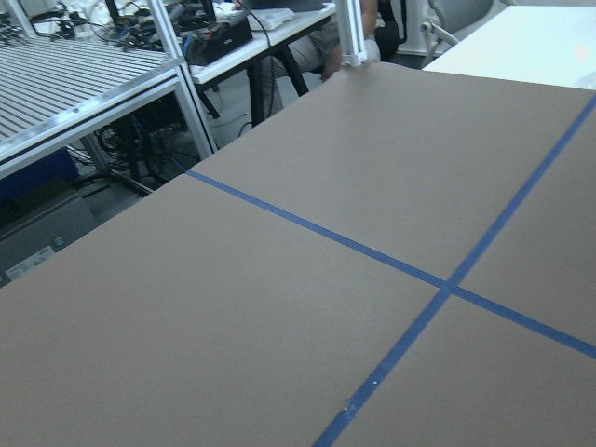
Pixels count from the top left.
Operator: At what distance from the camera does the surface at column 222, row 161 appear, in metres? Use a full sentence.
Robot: Relative to the camera, the surface at column 222, row 161 sits at a depth of 0.58 m.
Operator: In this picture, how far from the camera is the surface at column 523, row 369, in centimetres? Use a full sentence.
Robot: Looking through the camera, the surface at column 523, row 369 is about 29 cm away.
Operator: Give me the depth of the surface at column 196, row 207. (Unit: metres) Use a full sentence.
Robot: The distance from the camera to the surface at column 196, row 207 is 0.51 m.
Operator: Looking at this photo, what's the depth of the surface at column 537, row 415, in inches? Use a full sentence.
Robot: Relative to the camera, the surface at column 537, row 415 sits at a depth of 11 in.
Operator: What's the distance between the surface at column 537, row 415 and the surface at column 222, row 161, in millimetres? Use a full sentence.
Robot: The surface at column 537, row 415 and the surface at column 222, row 161 sit about 446 mm from each other.
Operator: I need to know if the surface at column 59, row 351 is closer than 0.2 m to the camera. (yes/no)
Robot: no
